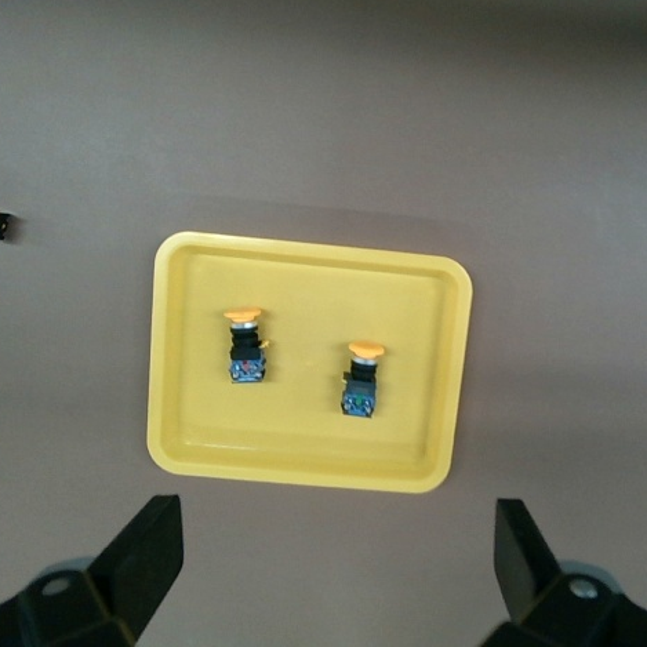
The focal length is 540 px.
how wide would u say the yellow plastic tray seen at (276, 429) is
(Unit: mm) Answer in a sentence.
The real-world width of the yellow plastic tray seen at (276, 429) is close to 331mm.
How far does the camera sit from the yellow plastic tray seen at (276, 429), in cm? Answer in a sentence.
Looking through the camera, the yellow plastic tray seen at (276, 429) is about 60.7cm away.
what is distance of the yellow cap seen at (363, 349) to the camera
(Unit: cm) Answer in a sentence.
From the viewpoint of this photo, the yellow cap seen at (363, 349) is 57.9cm away.
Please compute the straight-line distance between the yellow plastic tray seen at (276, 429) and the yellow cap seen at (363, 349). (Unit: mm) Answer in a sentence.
The distance of the yellow plastic tray seen at (276, 429) from the yellow cap seen at (363, 349) is about 139mm.
